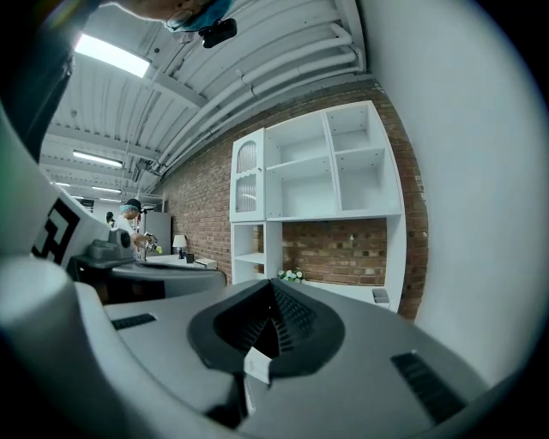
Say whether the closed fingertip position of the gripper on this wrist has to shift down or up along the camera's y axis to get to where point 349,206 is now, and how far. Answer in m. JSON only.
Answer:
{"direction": "up", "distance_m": 0.121}

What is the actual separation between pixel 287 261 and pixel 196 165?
82.51 inches

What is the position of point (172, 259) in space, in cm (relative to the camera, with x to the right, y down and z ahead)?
(-150.5, 63.4, 159.8)

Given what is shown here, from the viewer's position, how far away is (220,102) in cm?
106.5

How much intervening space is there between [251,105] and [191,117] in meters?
1.196

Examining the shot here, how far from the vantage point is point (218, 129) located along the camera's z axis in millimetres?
1466

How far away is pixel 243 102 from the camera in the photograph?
1.086 metres

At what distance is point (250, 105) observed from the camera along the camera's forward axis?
1154 millimetres

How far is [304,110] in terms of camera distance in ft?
3.336

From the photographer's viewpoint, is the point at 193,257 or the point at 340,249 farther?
the point at 193,257

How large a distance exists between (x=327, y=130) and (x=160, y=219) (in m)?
2.790

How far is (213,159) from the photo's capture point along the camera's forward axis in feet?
5.432

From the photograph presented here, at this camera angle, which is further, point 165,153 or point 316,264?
point 165,153

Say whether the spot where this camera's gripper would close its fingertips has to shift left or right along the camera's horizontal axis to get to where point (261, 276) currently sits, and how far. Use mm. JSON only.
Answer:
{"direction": "left", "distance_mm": 97}

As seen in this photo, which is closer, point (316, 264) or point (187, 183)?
point (316, 264)

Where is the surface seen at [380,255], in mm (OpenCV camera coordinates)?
(694, 249, 685)

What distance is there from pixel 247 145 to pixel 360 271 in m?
1.200

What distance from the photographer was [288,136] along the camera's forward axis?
0.881 meters

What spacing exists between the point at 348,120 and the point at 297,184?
57.1 centimetres

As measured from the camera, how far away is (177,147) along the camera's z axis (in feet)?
5.940

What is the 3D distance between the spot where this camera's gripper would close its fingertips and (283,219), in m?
0.608

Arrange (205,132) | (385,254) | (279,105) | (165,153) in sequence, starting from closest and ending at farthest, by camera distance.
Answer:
(385,254), (279,105), (205,132), (165,153)

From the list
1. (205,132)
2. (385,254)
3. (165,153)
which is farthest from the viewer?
(165,153)

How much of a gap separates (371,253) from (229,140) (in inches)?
75.56

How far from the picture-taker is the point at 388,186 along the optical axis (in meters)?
0.526

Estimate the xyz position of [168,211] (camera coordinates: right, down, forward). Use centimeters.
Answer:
(-232.6, -12.4, 240.8)

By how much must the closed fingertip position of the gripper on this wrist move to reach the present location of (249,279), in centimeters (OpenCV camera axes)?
(-18.9, 44.6, 86.4)
